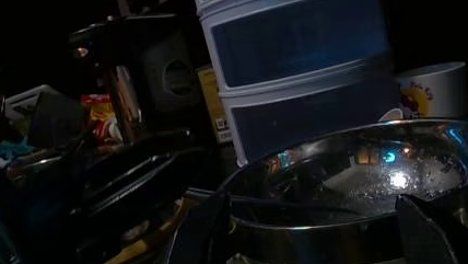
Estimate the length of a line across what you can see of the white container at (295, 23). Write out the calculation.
Actual size: about 22.2 cm
Edges: (208, 45), (379, 3)
Size in pixels = sqrt((379 - 208)^2 + (45 - 3)^2) = 176 px
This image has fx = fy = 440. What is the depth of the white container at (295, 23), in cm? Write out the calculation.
Distance = focal length * actual size / size in pixels = 440 * 22.2 / 176 = 55.5 cm
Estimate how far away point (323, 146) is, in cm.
32.7
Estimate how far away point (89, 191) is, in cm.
25.1
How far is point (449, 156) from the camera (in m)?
0.27
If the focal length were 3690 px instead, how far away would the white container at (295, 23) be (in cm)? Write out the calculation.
Distance = focal length * actual size / size in pixels = 3690 * 22.2 / 176 = 465.4 cm
